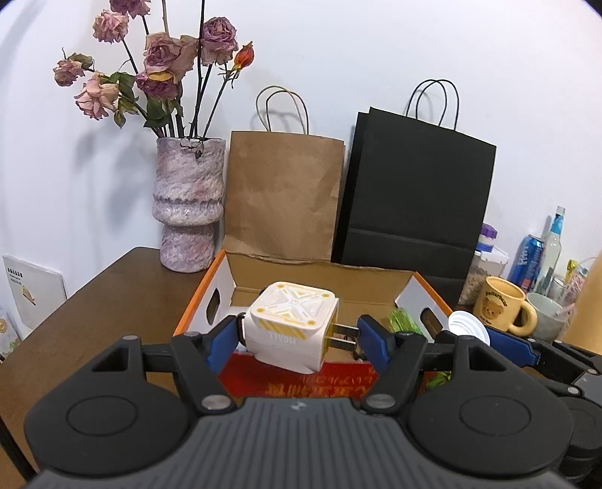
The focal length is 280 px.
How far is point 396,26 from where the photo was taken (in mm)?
409

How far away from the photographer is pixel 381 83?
1.508ft

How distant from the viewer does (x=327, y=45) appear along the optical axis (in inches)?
17.12

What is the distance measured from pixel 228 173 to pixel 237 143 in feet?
0.187

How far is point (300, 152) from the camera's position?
18.20 inches

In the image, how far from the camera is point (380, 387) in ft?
0.217

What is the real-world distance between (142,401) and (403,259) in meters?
0.466

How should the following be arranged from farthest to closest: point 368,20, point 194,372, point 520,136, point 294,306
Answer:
point 520,136 → point 368,20 → point 294,306 → point 194,372

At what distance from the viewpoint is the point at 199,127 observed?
496 millimetres

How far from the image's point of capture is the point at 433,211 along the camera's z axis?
0.435 m

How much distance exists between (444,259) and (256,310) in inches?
17.00

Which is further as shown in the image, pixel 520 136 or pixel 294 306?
pixel 520 136

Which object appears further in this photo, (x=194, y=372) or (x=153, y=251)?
(x=153, y=251)

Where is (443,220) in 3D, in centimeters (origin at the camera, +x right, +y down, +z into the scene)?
(24.7, -5.3, 43.9)

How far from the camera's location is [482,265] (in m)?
0.470

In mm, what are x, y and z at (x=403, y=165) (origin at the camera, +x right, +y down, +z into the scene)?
(167, -137, 416)

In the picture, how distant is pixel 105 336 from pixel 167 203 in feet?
0.774

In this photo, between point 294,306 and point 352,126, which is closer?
point 294,306

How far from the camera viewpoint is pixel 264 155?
1.547 feet

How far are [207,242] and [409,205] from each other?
361mm

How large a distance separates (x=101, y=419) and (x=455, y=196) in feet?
1.672

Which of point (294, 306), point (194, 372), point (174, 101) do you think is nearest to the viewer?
point (194, 372)

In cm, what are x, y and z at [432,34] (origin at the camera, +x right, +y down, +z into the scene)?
(27.8, -45.5, 40.8)
